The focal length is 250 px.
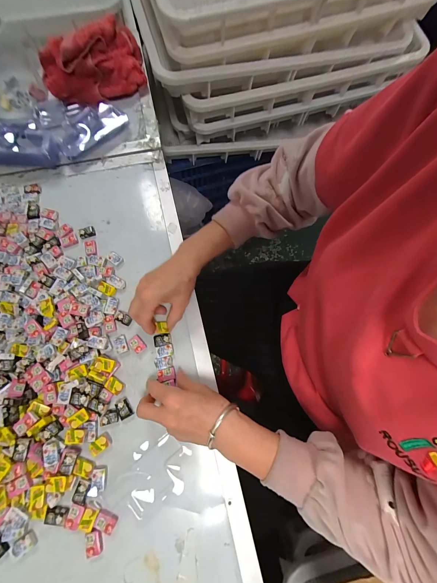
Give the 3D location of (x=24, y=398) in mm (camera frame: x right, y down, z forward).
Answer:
(-266, 146, 337)

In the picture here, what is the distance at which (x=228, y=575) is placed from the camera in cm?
30.7

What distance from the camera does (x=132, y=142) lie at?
0.487 meters

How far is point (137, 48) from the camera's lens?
1.719 ft

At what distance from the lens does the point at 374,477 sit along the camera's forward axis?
0.829 feet

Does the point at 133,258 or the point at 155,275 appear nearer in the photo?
the point at 155,275

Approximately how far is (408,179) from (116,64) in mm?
566

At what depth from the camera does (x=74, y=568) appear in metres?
0.302

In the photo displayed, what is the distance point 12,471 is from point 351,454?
426 millimetres

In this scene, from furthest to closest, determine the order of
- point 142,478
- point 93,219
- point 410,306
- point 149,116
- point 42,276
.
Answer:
1. point 149,116
2. point 93,219
3. point 42,276
4. point 142,478
5. point 410,306

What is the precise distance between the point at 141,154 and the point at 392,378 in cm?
53.4

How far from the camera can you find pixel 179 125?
67.7 cm

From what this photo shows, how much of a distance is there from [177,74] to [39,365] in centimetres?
60.4

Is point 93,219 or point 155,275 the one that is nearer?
point 155,275

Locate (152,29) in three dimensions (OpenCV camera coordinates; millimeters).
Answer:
(-143, -563, 528)

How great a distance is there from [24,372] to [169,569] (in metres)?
0.319

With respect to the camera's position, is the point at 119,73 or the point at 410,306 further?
the point at 119,73

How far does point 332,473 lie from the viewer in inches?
9.67

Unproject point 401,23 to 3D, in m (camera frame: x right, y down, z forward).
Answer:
(0.437, -0.640, 0.587)

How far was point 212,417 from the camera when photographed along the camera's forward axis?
0.946 ft

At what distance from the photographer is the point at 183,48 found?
48.7cm

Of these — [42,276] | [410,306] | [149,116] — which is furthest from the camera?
[149,116]

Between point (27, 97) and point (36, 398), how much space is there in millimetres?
568
